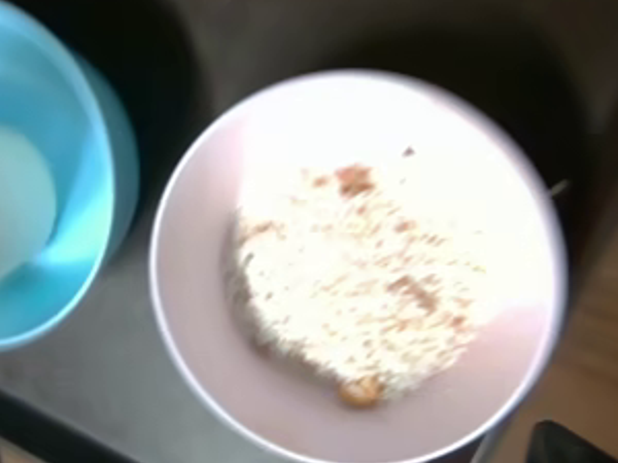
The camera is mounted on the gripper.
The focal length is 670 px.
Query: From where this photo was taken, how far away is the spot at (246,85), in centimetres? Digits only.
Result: 23.9
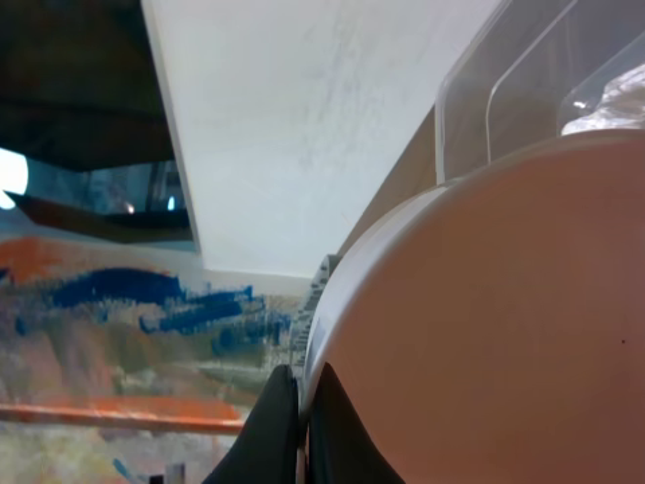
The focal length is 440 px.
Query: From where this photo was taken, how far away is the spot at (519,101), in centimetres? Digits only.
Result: 29.8
